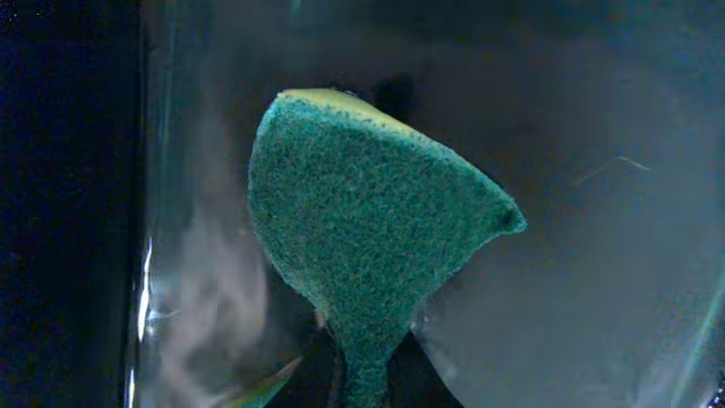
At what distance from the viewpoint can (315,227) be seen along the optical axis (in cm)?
7.2

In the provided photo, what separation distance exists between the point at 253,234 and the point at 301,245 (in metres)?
0.04

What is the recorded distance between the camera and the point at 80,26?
90mm

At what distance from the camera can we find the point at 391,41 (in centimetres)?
9.4

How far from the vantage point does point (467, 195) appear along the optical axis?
2.94 inches

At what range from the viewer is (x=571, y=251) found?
10.7cm

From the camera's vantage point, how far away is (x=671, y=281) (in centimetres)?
11.0

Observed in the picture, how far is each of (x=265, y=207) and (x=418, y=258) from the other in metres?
0.03

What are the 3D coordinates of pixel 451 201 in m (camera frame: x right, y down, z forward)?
(0.017, -0.001, 0.074)

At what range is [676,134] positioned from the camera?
100 millimetres

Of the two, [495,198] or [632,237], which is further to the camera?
[632,237]

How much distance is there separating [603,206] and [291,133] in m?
0.09

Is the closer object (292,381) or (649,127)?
(292,381)

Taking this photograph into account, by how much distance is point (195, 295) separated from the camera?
0.11m

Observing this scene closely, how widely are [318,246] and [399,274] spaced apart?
0.055 feet

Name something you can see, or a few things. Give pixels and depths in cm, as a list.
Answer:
- green sponge [363,215]: 7.1 cm

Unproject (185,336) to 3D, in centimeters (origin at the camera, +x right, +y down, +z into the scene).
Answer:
(-5.4, 3.9, 11.0)

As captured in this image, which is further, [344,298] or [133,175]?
[133,175]
